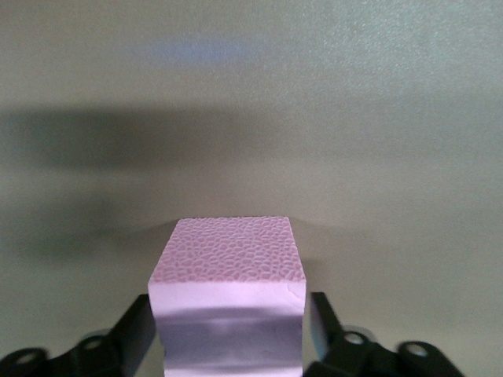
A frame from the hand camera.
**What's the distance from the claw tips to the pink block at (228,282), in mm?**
57

